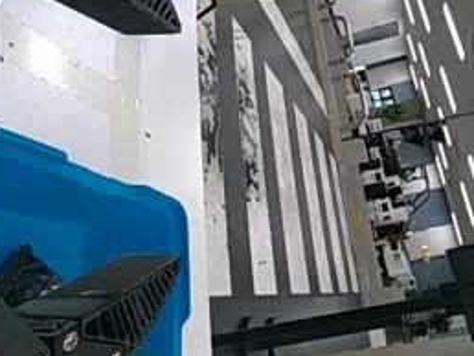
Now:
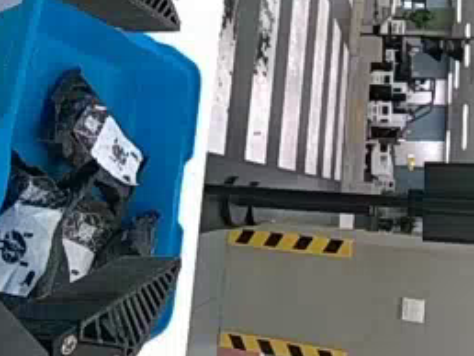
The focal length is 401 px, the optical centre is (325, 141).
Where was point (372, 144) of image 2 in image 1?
[381, 244]
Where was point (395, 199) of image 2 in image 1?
[428, 299]
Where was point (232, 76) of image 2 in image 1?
[225, 209]
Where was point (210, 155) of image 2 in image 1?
[215, 300]
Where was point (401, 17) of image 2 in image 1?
[375, 116]
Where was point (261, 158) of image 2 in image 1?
[272, 289]
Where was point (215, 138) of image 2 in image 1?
[219, 279]
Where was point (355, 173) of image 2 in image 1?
[372, 280]
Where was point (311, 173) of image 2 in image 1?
[327, 291]
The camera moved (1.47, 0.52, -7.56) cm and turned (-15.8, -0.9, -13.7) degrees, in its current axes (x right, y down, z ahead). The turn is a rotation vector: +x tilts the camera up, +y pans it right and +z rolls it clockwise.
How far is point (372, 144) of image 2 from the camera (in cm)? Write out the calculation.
Same point in image 1: (381, 244)
Lens distortion: small
Without the rotation = (381, 244) rotated by (15.8, 0.9, 13.7) degrees = (373, 143)
Disparity in x = 373 - 372 = 1 px, too small to triangulate
Estimated depth: about 838.5 cm
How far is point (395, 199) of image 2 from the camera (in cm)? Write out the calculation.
Same point in image 1: (428, 299)
Lens distortion: small
Without the rotation = (428, 299) rotated by (15.8, 0.9, 13.7) degrees = (402, 201)
Disparity in x = 402 - 395 = 7 px, too small to triangulate
Estimated depth: about 163.0 cm
